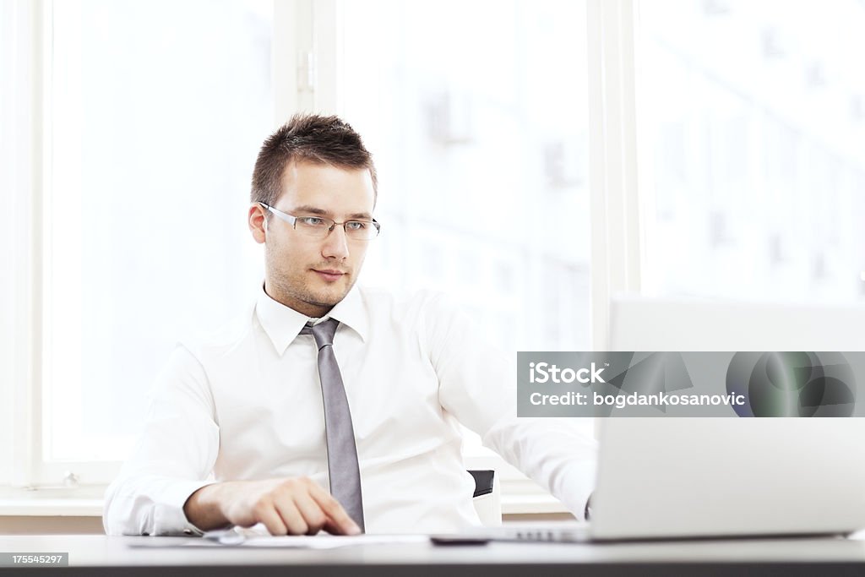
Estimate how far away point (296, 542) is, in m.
3.02
